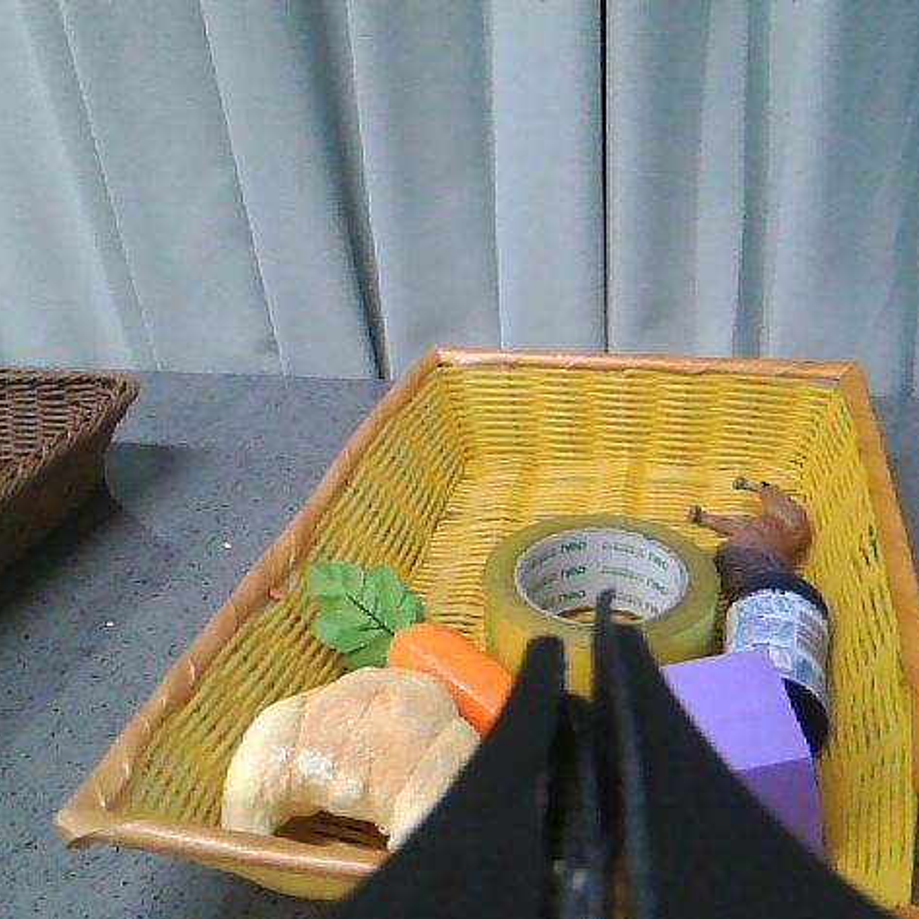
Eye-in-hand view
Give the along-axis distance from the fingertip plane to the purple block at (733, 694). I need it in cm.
20.1 cm more.
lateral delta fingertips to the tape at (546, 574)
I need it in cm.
Best guess: 1.6 cm left.
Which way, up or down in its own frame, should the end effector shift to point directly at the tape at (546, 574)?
Move down.
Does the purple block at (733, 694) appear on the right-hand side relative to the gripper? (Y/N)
Y.
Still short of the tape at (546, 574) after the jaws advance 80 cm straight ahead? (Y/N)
N.
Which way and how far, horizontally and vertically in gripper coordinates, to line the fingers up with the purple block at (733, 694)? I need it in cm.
You'd move 5.6 cm right and 13.9 cm down.
